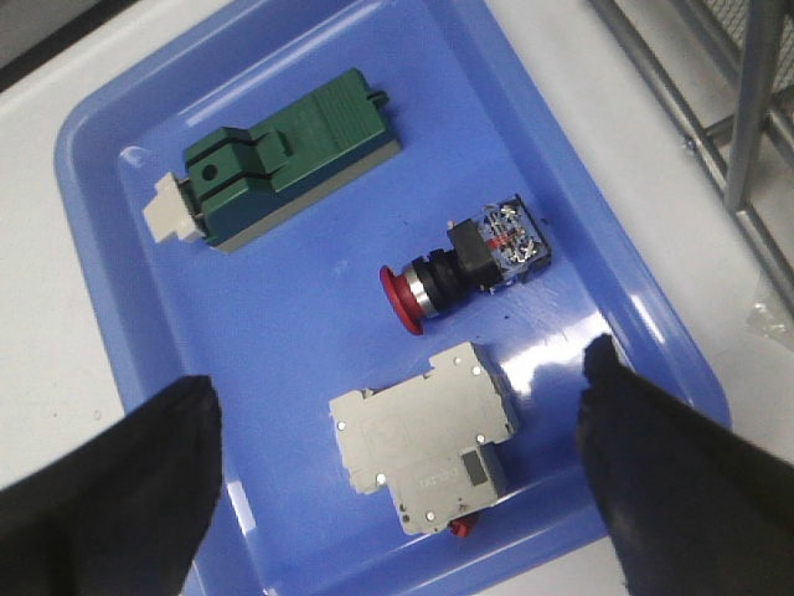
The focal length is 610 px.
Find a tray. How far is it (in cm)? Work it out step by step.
Position in the image: (288, 319)
Edge pixels: (116, 376), (609, 211)
Size in pixels = sqrt((609 - 116)^2 + (376 - 211)^2) = 520 px
True size ≈ 26.3 cm
Depth = focal length * true size / size in pixels = 610 * 26.3 / 520 = 30.9 cm
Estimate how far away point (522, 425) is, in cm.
28.8
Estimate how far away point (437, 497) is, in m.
0.26
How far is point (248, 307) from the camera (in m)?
0.34
